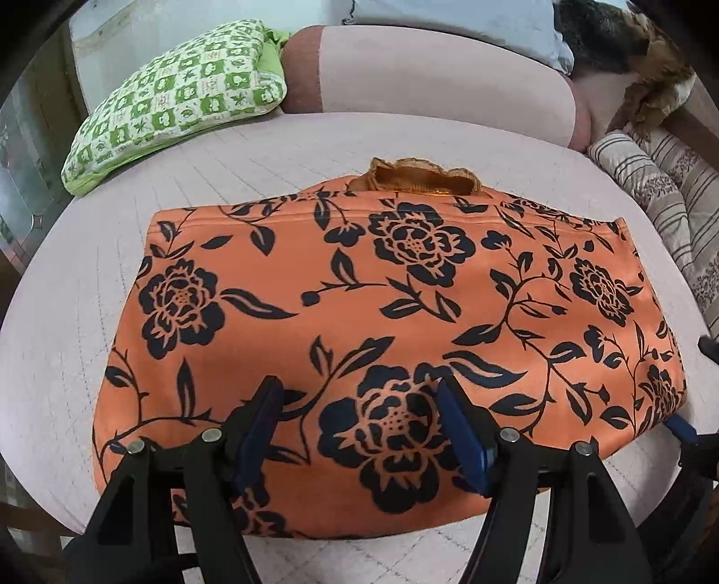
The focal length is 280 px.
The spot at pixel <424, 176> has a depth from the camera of 9.8 in.
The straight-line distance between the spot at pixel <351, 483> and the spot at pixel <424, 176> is 10.3 in.
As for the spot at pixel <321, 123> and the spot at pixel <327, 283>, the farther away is the spot at pixel <321, 123>.
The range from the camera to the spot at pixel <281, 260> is 7.1 in.
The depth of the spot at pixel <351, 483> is 4.1 in.
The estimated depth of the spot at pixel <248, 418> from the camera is 3.3 in.
